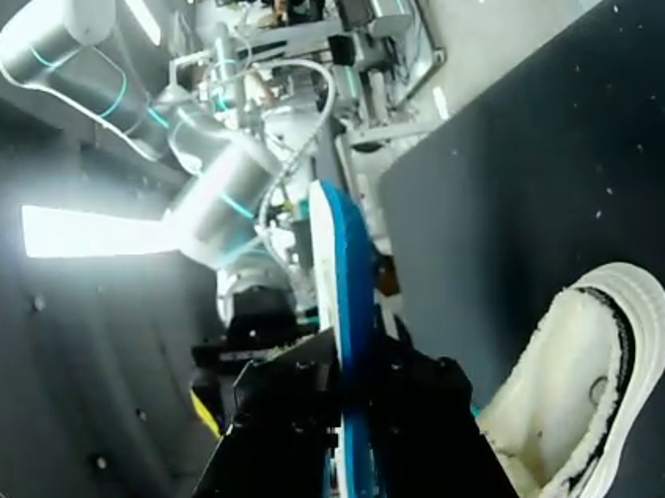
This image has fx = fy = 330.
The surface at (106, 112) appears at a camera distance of 445 millimetres.
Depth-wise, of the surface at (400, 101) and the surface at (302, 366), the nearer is the surface at (302, 366).
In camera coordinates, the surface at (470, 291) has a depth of 358 millimetres.
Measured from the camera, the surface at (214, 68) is 1583 millimetres away.
